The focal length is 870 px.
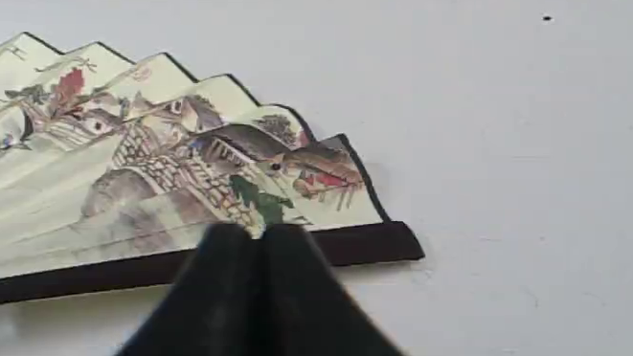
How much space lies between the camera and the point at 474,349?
38.3 cm

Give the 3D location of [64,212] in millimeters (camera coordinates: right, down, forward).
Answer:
(-128, 18, 441)

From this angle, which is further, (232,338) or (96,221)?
(96,221)

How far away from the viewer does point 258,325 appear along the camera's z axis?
101mm

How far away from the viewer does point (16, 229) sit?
1.407 ft

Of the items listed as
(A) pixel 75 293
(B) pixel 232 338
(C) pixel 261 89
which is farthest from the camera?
(C) pixel 261 89

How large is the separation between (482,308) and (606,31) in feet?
0.98

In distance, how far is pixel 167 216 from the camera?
43.3 centimetres

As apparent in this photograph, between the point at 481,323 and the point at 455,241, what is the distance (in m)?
0.06

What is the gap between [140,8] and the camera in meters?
0.68

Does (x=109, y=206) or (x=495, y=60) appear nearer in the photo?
(x=109, y=206)

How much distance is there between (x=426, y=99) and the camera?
552mm

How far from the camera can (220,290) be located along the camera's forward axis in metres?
0.10

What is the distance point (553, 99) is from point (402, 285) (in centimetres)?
19.7

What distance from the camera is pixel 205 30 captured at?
0.64 m

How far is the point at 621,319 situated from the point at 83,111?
32.4 centimetres

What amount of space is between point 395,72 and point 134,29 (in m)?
0.20

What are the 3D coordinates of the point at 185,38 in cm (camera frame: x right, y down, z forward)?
(-9.6, -10.2, 62.7)

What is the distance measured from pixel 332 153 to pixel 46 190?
0.510 feet

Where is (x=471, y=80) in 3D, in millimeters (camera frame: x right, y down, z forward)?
(100, -63, 569)

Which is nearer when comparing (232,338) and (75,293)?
(232,338)

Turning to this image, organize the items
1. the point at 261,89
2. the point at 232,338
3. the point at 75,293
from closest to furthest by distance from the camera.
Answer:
1. the point at 232,338
2. the point at 75,293
3. the point at 261,89

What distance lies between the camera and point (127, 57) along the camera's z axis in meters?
0.60
